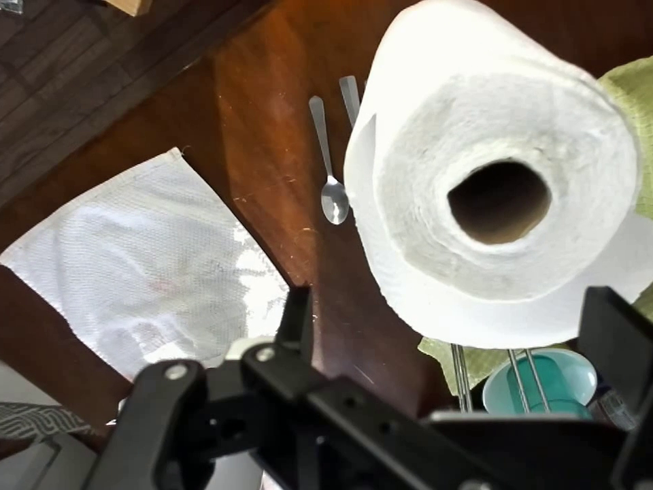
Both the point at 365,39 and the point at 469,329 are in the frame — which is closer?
the point at 469,329

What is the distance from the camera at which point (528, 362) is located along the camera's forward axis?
56.9 centimetres

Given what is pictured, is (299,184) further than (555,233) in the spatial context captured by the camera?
Yes

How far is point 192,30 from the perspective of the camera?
1183 millimetres

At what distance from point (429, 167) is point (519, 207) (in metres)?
0.050

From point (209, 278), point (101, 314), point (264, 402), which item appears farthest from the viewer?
point (101, 314)

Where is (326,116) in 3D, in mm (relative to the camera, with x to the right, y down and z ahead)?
(0, -128, 496)

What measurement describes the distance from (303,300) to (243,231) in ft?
1.417

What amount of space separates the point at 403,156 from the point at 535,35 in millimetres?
310

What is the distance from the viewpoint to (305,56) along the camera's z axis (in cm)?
47.0

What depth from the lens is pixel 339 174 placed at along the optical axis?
1.717ft

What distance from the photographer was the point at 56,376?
2.384ft

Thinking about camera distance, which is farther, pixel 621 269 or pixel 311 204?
pixel 311 204

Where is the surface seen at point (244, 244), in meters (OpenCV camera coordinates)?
(-0.093, 0.000, 0.577)

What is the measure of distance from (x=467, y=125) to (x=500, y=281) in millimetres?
84

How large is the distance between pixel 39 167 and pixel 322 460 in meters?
1.573

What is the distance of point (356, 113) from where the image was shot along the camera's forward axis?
48.9 centimetres

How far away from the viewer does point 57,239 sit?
1.957 feet

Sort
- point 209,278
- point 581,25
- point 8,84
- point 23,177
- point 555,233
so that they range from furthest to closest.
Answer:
point 23,177, point 8,84, point 209,278, point 581,25, point 555,233

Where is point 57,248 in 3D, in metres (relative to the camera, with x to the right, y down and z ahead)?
(-0.313, 0.004, 0.604)

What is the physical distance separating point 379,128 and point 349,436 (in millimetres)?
162

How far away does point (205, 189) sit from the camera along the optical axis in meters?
0.545

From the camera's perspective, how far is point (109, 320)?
65.7 centimetres
